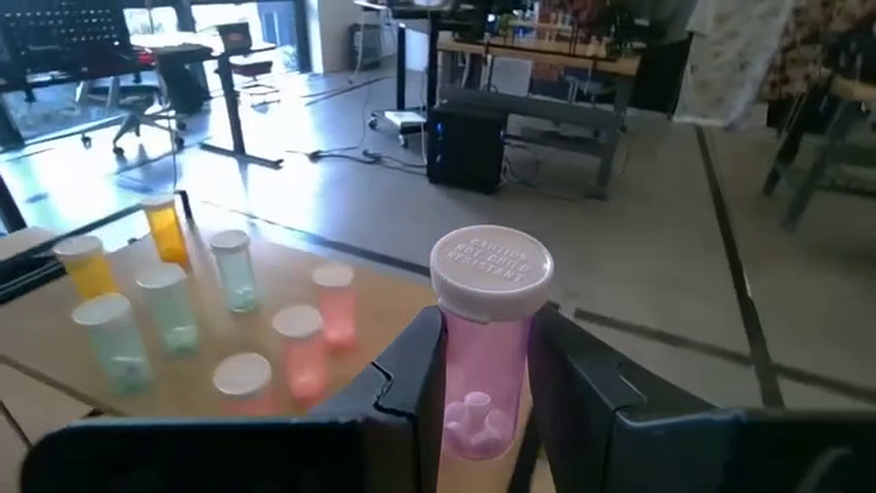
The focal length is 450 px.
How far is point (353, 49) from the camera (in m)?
5.487
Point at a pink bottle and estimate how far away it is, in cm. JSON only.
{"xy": [490, 262], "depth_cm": 9.5}
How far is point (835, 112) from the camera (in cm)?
265.4
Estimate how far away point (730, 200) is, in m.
3.141
